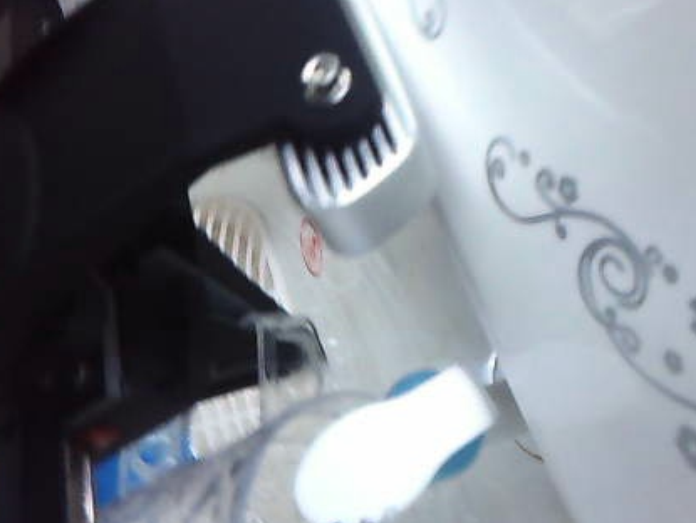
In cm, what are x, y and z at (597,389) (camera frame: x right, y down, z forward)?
(4.1, 2.1, 12.2)

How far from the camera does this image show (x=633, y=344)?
0.113m

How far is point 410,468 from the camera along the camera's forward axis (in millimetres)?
146

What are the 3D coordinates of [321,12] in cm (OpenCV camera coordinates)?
(-0.4, -4.0, 12.4)

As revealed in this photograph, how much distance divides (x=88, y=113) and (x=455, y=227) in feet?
0.233

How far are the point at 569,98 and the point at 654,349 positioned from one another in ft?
0.132

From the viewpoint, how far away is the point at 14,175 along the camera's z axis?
0.476 feet

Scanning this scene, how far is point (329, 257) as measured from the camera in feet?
1.117

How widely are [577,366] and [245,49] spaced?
76 mm

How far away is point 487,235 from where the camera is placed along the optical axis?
14.1 centimetres

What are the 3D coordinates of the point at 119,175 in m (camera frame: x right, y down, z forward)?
(-0.037, -0.014, 0.129)

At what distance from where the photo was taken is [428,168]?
127mm

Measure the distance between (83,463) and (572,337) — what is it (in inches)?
3.80

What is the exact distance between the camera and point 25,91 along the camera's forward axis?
155 millimetres

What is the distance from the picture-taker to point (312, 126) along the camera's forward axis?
116mm

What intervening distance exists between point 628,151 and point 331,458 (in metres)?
0.075

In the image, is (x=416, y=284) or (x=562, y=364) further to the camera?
(x=416, y=284)

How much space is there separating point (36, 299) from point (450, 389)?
0.080 metres

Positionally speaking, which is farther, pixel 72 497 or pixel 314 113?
pixel 72 497

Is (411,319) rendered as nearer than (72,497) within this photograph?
No

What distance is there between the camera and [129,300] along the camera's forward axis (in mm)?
161

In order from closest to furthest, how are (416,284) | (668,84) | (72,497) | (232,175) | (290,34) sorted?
(668,84) < (290,34) < (72,497) < (416,284) < (232,175)

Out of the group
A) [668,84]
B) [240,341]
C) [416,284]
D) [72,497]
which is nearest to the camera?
[668,84]
